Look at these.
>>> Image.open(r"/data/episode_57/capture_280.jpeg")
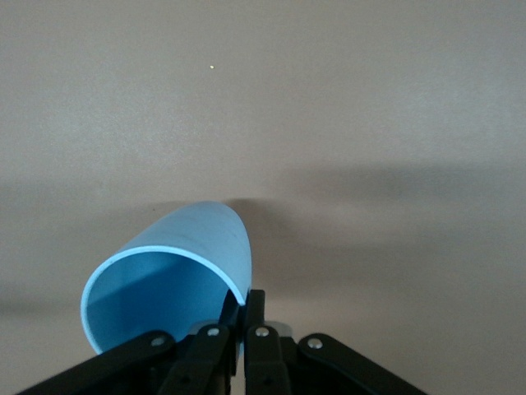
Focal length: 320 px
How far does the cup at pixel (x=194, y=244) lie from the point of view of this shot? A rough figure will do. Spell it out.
sixteen centimetres

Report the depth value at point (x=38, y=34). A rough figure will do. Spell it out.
twenty-six centimetres

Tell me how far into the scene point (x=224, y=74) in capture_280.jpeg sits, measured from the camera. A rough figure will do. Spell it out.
twenty-seven centimetres

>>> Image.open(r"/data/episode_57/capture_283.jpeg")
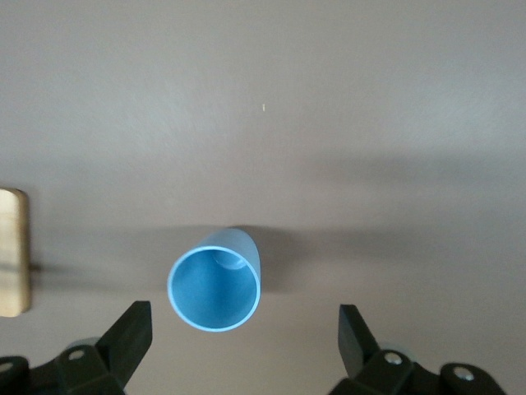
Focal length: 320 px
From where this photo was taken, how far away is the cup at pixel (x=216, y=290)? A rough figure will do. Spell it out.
thirty-four centimetres

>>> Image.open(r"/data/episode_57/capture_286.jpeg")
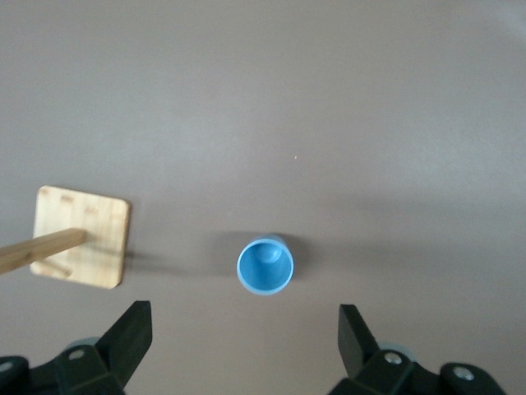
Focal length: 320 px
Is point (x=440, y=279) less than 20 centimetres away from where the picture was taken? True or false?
false

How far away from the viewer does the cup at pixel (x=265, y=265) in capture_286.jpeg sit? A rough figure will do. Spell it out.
fifty-five centimetres

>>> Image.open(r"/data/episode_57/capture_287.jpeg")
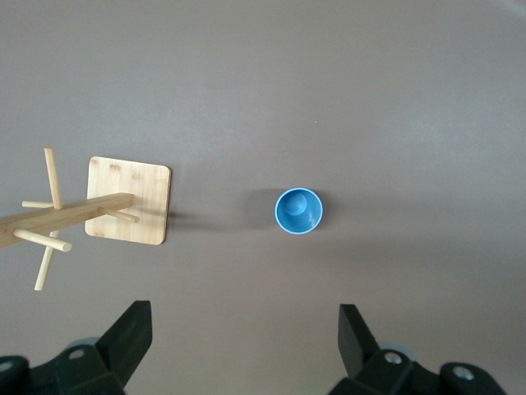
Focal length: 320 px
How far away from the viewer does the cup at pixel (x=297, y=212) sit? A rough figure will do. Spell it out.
sixty-four centimetres

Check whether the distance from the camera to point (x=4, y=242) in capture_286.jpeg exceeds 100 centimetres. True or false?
false

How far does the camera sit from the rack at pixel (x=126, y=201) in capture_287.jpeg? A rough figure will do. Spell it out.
sixty-one centimetres

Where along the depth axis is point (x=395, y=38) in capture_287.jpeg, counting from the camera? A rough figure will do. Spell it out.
sixty centimetres

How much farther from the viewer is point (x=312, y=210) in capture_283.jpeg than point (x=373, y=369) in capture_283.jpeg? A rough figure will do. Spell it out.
twenty-six centimetres

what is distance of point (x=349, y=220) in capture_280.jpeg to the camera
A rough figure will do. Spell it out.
twenty-nine centimetres

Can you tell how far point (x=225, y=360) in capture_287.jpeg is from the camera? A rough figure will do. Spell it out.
sixty-eight centimetres

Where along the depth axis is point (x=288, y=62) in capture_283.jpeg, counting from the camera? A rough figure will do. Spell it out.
thirty-three centimetres

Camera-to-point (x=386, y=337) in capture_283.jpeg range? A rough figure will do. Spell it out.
thirty-eight centimetres

